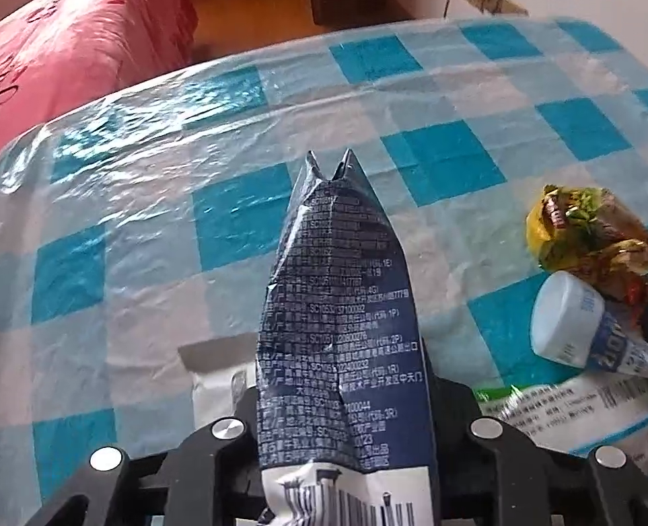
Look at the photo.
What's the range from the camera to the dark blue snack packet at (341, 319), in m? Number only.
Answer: 0.088
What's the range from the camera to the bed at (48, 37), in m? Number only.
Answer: 0.677
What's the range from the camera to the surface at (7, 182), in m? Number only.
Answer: 0.247
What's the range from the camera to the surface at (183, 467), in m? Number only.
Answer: 0.069
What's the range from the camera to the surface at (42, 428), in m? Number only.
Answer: 0.164
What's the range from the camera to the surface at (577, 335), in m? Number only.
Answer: 0.130
